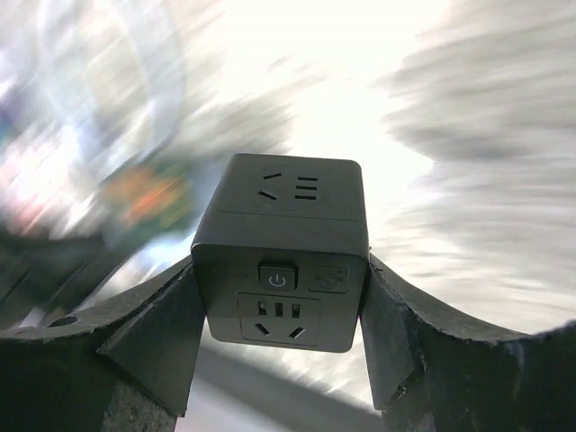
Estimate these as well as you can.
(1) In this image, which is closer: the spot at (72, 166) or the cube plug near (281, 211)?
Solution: the cube plug near (281, 211)
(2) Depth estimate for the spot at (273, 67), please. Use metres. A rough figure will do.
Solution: 0.26 m, roughly.
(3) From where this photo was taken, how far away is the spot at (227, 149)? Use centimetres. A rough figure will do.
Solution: About 32 cm.
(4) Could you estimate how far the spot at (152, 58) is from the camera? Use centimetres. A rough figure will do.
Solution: Maybe 32 cm.
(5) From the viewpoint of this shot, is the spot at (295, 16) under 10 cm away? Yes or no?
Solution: no
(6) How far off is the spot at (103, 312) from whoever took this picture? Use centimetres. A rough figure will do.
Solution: The camera is 8 cm from the spot at (103, 312).
